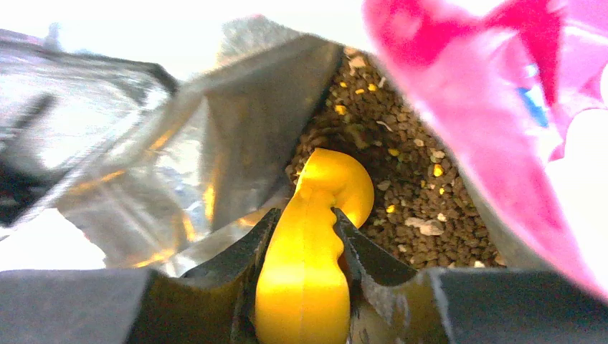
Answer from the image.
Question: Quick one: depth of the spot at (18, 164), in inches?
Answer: 4.2 in.

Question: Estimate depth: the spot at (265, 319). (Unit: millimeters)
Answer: 77 mm.

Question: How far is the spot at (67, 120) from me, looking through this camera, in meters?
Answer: 0.101 m.

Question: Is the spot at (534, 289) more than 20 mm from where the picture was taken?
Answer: Yes.

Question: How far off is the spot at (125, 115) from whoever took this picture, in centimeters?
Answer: 10.3 cm.

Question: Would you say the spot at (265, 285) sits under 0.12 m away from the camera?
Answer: Yes.

